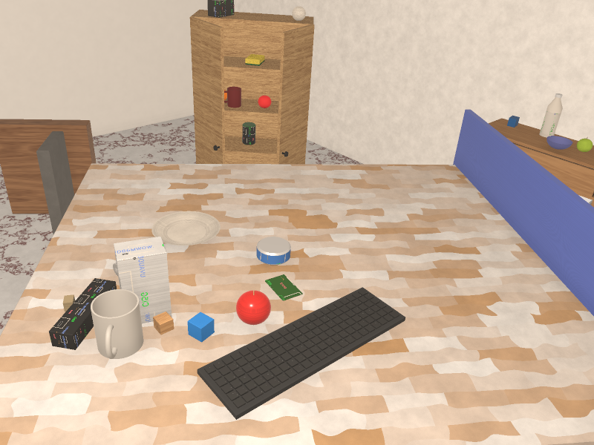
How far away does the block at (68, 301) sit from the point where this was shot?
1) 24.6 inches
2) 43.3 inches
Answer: 2
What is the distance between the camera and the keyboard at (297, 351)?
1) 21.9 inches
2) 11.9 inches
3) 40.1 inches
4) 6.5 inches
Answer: 3
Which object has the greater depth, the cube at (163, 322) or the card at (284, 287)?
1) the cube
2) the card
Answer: 2
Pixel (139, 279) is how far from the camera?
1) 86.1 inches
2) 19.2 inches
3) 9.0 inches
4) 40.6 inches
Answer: 4
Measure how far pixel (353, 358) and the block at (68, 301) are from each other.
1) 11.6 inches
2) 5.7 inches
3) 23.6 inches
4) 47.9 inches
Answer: 3
